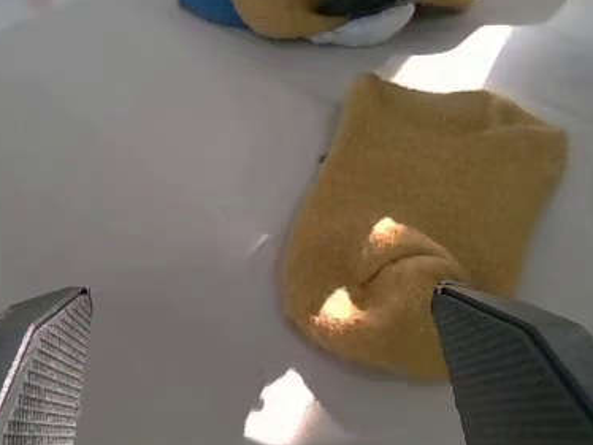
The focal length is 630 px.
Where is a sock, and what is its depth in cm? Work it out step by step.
Pixel: (432, 189)
Edges: (315, 183), (519, 267)
Size in pixels = sqrt((519 - 315)^2 + (267 - 183)^2) = 221 px
Physical size: about 7.1 cm
Distance from the camera = focal length * physical size / size in pixels = 630 * 7.1 / 221 = 20.2 cm
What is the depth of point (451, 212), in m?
0.211
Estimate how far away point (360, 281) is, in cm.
18.2
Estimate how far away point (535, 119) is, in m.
0.261
